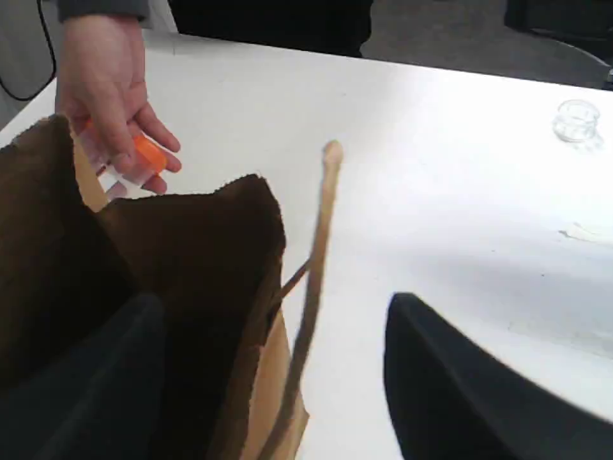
1. I'm trying to tell which is farther from the camera, the surface at (488,96) or the surface at (85,177). Answer in JSON.
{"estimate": "surface at (488,96)"}
2. I'm trying to tell which is farther from the camera, the surface at (328,48) or the surface at (193,135). Answer in JSON.
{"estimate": "surface at (328,48)"}
3. I'm trying to tell which is farther from the camera, the surface at (484,205) or the surface at (60,394). Answer in JSON.
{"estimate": "surface at (484,205)"}
4. the depth at the surface at (163,68) (inches)? Answer in JSON.
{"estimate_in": 31}
5. What's the length of the vector from the surface at (163,68) to the surface at (328,48) (inches)? Answer in JSON.
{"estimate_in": 10}
6. Could you work out the distance between the surface at (193,135) and the surface at (488,96) (inches)? Answer in JSON.
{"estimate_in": 14}
